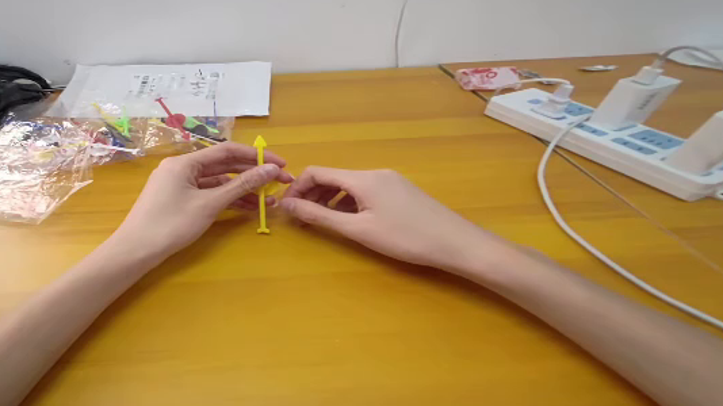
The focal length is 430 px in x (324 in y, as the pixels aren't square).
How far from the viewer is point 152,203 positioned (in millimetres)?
259

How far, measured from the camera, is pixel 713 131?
1.338ft

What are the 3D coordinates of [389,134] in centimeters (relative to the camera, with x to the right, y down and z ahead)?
(2.8, -10.2, 49.9)

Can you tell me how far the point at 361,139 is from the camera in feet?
1.593

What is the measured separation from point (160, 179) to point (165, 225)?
0.145 ft

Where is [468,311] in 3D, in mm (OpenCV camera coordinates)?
(61, 89, 302)

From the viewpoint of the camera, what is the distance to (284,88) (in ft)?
2.092

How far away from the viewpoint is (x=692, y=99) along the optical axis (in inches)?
30.07

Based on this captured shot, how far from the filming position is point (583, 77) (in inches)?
26.93

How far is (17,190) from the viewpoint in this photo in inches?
12.44

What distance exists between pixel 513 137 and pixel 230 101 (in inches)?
12.37

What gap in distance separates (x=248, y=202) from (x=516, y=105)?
34.5cm

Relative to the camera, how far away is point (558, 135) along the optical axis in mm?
477

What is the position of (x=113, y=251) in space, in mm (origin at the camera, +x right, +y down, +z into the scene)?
(-146, 40, 230)

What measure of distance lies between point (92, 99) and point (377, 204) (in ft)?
1.381

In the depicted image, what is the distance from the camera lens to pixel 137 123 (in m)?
0.408

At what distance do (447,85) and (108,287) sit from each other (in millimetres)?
542
